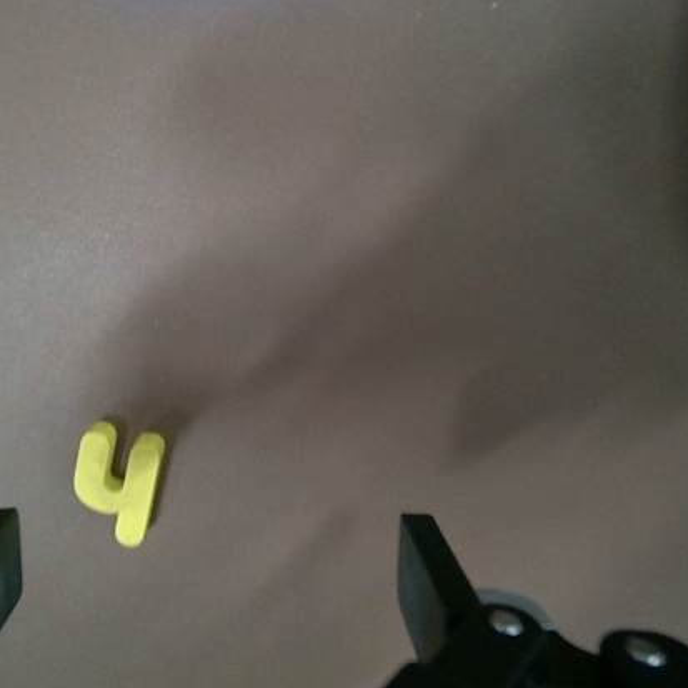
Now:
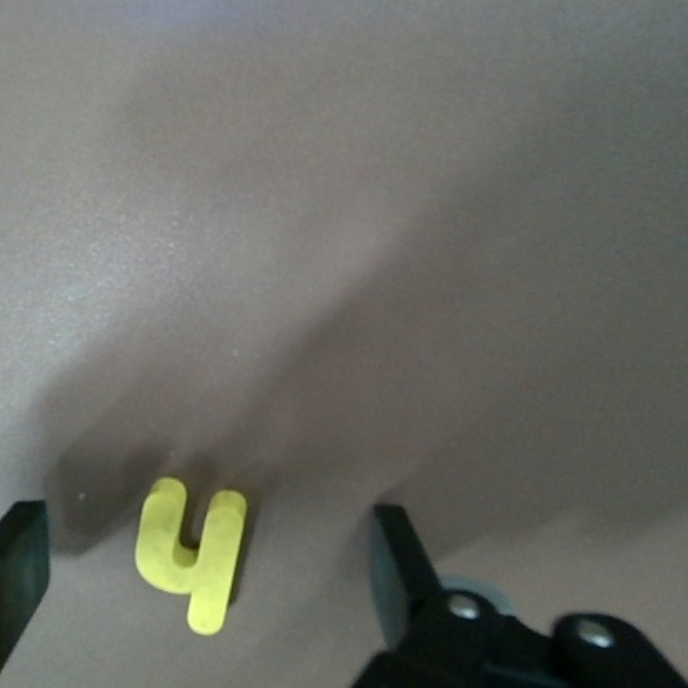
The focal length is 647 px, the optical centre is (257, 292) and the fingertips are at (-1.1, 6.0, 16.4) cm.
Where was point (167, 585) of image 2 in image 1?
[98, 506]
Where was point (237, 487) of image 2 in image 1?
[157, 428]
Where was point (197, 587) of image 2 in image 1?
[123, 508]
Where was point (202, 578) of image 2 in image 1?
[127, 501]
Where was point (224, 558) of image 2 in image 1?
[144, 485]
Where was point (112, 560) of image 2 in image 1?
[55, 485]
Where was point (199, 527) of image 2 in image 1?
[125, 460]
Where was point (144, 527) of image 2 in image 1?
[81, 459]
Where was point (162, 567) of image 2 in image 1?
[95, 491]
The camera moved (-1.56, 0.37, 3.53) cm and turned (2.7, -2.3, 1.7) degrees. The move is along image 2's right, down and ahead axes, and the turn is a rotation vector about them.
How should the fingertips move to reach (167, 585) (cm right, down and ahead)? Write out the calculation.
In image 1: (98, 506)
Lens distortion: small
Without the rotation = (98, 506) rotated by (-2.7, 2.3, -1.7) degrees = (130, 543)
Disparity in y = 543 - 585 = -42 px
Pixels from centre = 543 - 292 = 251 px
Depth = (focal length * move down - pixels from centre * move ahead) / disparity = (647 * 0.37 - 251 * 3.53) / (-42) = (239.39 - 886.03) / (-42) = -646.64 / (-42) = 15.4 cm
Right of the camera = (x - centre x) * depth / focal length = (167 - 257) * 15.4 / 647 = -2.1 cm
Down from the camera = (y - centre y) * depth / focal length = (585 - 292) * 15.4 / 647 = 7.0 cm
From the fingertips = (right, down, depth) - fingertips = (-2.1, 7.0, 15.4) - (-1.1, 6.0, 16.4) = (-1.0, 1.0, -1.0) cm
Between the fingers? yes
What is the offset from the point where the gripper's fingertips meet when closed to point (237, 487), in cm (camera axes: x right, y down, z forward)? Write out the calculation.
In image 1: (157, 428)
Lens distortion: small
Without the rotation = (157, 428) rotated by (-2.7, 2.3, -1.7) degrees = (187, 462)
Disparity in x = 187 - 237 = -50 px
Pixels from centre = 187 - 257 = -70 px
Depth = (focal length * move right - pixels from centre * move ahead) / disparity = (647 * (-1.56) - (-70) * 3.53) / (-50) = (-1009.32 - (-247.1)) / (-50) = -762.22 / (-50) = 15.2 cm
Right of the camera = (x - centre x) * depth / focal length = (237 - 257) * 15.2 / 647 = -0.5 cm
Down from the camera = (y - centre y) * depth / focal length = (487 - 292) * 15.2 / 647 = 4.6 cm
From the fingertips = (right, down, depth) - fingertips = (-0.5, 4.6, 15.2) - (-1.1, 6.0, 16.4) = (0.6, -1.4, -1.2) cm
Between the fingers? maybe
